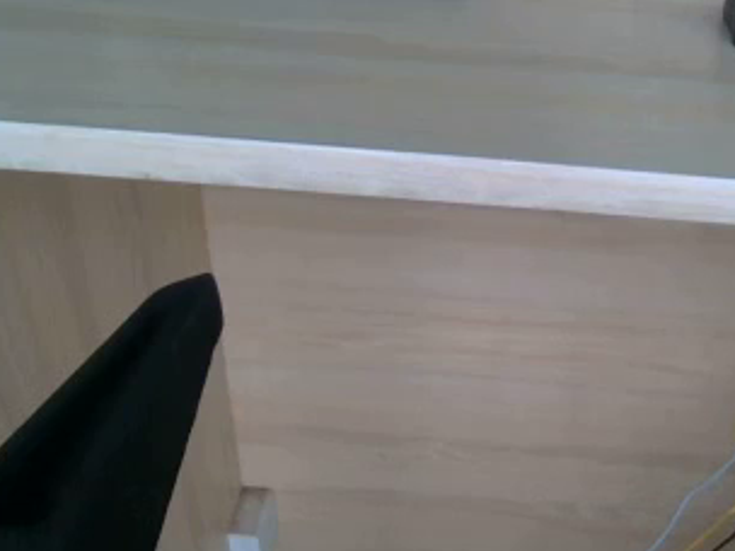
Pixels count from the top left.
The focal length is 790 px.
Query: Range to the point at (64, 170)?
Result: ~309 mm.
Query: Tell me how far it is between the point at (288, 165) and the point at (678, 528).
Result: ~929 mm.
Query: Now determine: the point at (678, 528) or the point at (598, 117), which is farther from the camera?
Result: The point at (678, 528).
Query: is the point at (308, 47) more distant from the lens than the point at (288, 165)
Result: Yes.
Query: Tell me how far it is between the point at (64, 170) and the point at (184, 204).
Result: ~467 mm.
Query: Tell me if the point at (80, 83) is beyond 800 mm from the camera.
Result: No.
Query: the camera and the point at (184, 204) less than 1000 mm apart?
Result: Yes.
